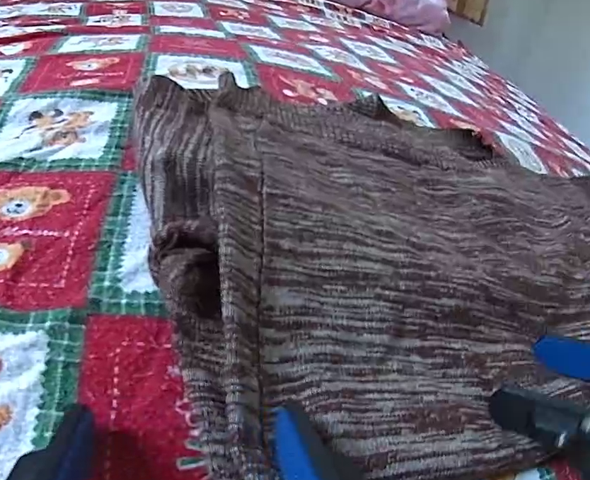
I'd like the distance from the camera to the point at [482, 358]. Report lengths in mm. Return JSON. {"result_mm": 172}
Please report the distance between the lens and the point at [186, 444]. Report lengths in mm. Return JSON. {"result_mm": 113}
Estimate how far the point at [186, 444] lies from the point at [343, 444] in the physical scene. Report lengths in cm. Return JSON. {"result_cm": 4.8}
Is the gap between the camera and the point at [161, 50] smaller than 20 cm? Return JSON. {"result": false}
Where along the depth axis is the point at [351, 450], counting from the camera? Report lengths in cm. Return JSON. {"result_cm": 12.1}
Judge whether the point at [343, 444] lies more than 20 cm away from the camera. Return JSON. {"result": false}
